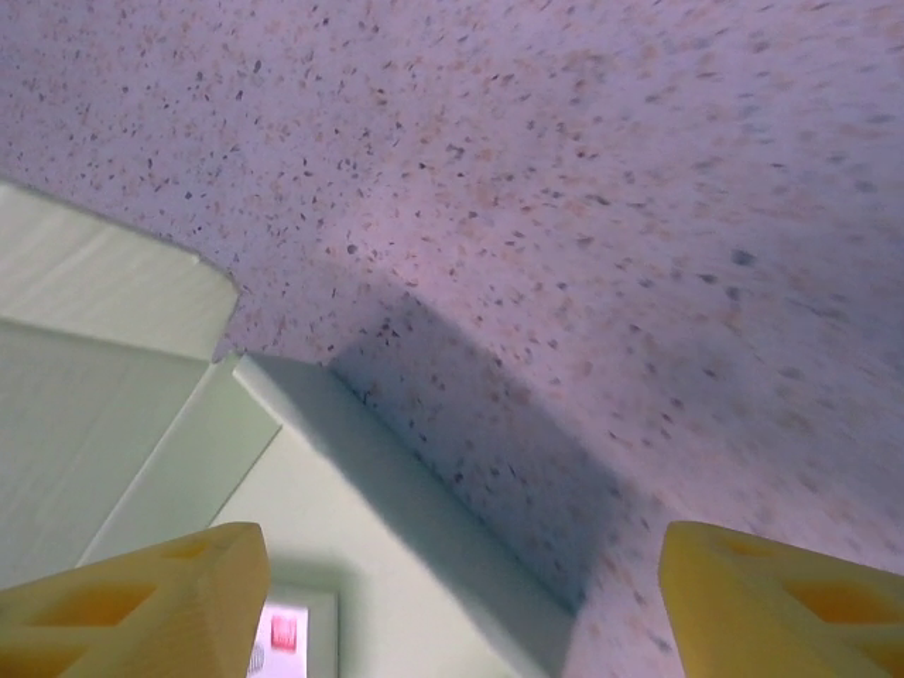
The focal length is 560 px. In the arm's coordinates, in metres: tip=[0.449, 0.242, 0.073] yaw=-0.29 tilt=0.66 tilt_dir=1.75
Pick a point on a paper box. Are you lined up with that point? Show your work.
Paper box: pixel (136, 444)
Where the gripper would land if lowered straight down: (533, 499)
Gap right in the image ~ -0.091 m
Gap up in the image ~ 0.016 m
Image right, in the arm's axes = (cos(yaw), sin(yaw)) = (cos(-0.29), sin(-0.29)) = (0.958, -0.286)
Image up, in the arm's axes = (-sin(yaw), cos(yaw)) = (0.286, 0.958)
Move = gap right * image right + gap up * image up = -0.091 * (0.958, -0.286) + 0.016 * (0.286, 0.958) = (-0.083, 0.041) m
New position = tip + move = (0.449, 0.242) + (-0.083, 0.041) = (0.366, 0.283) m
Distance to move = sqrt((-0.083)**2 + 0.041**2) = 0.093 m
Lined up (within 0.02 m)? 0.093 >= 0.02, so no
